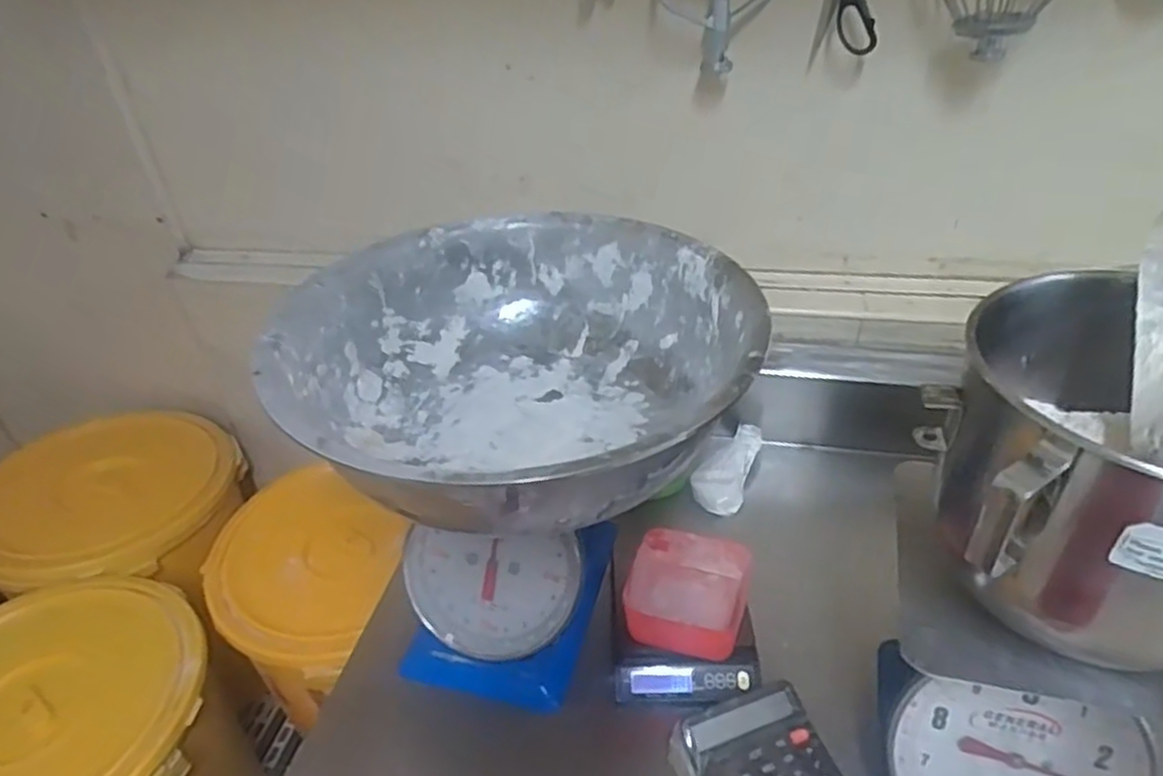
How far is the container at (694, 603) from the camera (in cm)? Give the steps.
Endpoints: (626, 577), (746, 607)
Actual size ≈ 13.8 cm
Apparent size = √((746 − 626)² + (607 − 577)²) = 124 px
Focal length ≈ 740 px
Distance = focal length × actual size / apparent size = 740 × 13.8 / 124 = 82.4 cm
